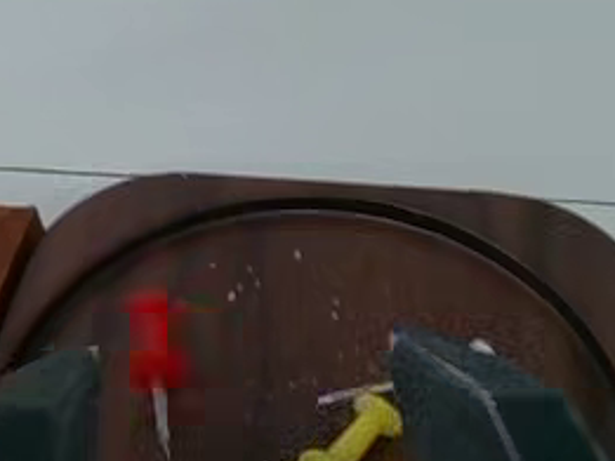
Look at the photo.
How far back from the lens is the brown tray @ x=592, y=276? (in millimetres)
Roughly 142mm.
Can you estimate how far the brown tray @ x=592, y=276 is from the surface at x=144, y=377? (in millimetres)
Roughly 67mm.
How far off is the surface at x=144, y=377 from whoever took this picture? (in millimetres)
Roughly 135mm.
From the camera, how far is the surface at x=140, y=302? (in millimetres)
Roughly 144mm.
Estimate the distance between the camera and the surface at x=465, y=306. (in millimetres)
Roughly 143mm.
